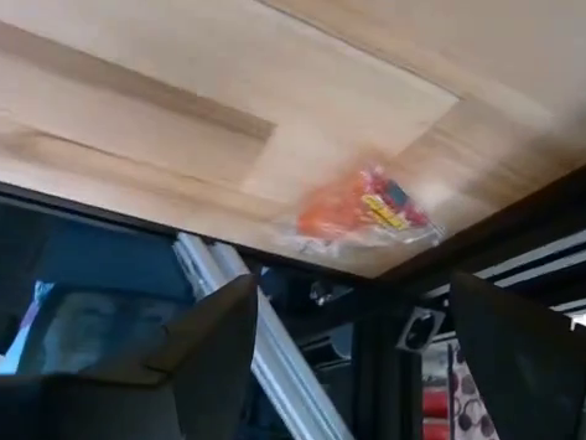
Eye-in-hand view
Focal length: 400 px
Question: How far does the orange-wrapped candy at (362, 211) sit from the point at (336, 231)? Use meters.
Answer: Around 0.021 m

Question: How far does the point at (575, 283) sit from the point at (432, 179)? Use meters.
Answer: Around 0.076 m

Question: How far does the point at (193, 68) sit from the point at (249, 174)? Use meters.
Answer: Around 0.047 m

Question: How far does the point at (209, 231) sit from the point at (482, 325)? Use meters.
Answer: Around 0.134 m

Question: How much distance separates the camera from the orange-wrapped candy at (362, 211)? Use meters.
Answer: Around 0.142 m

